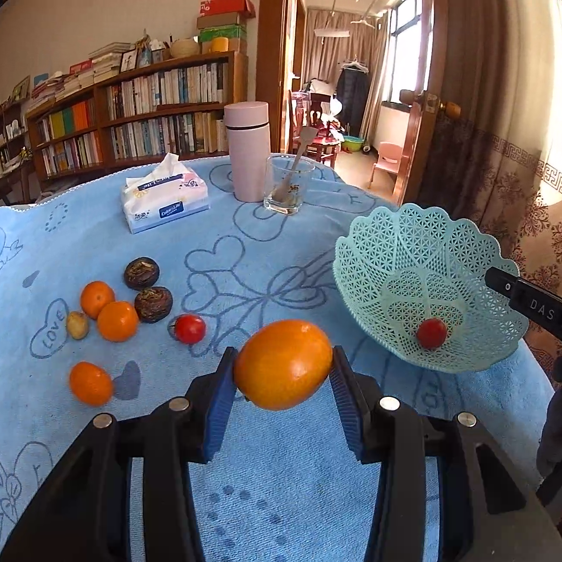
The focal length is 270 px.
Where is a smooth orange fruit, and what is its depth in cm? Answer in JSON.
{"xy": [280, 367], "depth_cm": 9.8}
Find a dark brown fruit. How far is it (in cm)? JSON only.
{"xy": [153, 303], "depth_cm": 22.8}
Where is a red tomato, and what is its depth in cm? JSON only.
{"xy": [432, 334], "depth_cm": 21.5}
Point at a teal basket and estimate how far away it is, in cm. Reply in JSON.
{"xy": [405, 266], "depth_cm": 30.1}
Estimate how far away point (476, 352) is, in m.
0.20
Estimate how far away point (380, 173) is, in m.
2.87
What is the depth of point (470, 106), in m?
0.64
